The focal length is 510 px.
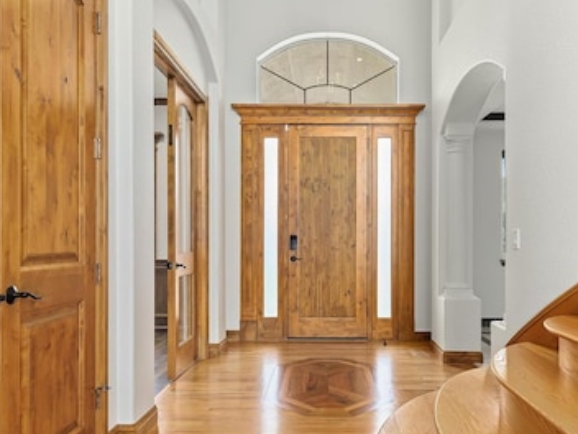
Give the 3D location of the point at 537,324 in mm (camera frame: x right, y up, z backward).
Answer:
(1330, -574, -2616)

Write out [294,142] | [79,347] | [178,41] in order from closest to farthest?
1. [79,347]
2. [178,41]
3. [294,142]

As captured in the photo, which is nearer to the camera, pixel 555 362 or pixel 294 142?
pixel 555 362

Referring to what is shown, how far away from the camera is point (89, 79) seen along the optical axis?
8.29 feet

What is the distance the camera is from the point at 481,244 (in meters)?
7.40

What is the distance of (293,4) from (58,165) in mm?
4351

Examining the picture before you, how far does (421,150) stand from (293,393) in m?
3.12

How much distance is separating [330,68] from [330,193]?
4.73ft

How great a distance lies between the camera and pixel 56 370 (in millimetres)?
2202

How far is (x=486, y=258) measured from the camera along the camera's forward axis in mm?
7345

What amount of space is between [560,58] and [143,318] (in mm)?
2715

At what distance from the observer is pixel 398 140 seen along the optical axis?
18.5 ft

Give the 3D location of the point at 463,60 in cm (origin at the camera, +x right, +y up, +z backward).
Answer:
(148, 132, -429)

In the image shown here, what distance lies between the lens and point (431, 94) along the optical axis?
5.58 meters

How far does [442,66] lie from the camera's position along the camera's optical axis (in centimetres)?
504

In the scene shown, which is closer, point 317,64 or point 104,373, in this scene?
point 104,373

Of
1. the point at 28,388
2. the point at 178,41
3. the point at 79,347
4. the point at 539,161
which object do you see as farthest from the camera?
the point at 178,41

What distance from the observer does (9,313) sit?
1.90 m

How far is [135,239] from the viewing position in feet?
9.21

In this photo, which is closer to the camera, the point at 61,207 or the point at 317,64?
the point at 61,207

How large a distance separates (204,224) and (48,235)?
9.18 feet

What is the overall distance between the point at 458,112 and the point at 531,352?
2.92 meters

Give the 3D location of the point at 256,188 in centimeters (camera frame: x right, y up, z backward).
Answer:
(-34, 31, -572)
